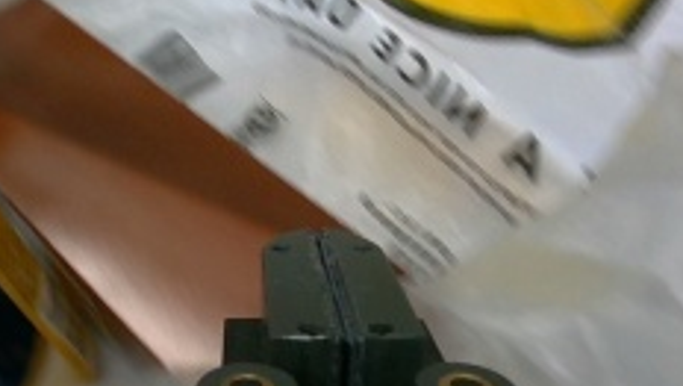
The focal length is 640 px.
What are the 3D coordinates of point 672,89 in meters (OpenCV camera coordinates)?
(0.117, -0.036, 0.249)

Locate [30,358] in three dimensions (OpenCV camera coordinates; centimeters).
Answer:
(-7.3, 3.9, 14.1)

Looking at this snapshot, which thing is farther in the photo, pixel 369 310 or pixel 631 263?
pixel 631 263

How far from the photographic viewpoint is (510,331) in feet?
0.584

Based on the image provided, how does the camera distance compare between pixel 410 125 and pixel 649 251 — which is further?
pixel 410 125

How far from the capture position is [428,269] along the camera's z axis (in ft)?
0.633

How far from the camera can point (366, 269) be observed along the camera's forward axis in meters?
0.099

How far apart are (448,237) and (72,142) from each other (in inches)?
4.45

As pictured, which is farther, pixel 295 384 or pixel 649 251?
pixel 649 251

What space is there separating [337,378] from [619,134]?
0.186 meters

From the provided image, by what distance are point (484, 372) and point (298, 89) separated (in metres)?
0.176

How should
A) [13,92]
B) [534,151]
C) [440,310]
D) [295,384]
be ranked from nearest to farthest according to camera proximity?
1. [295,384]
2. [13,92]
3. [440,310]
4. [534,151]

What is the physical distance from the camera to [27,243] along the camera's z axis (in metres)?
0.129

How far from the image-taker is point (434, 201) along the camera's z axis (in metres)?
0.210

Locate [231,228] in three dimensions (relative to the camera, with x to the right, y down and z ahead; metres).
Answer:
(-0.025, 0.008, 0.142)

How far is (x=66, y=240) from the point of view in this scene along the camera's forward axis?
0.454ft

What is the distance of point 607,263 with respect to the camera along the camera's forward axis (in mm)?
196

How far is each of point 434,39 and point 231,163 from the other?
118mm

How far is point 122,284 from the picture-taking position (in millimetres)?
135

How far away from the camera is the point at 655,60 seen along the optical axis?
0.252m

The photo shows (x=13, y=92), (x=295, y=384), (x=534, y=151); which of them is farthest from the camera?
(x=534, y=151)

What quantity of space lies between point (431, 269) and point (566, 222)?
0.153 feet

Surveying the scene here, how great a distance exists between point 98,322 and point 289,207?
0.068 meters
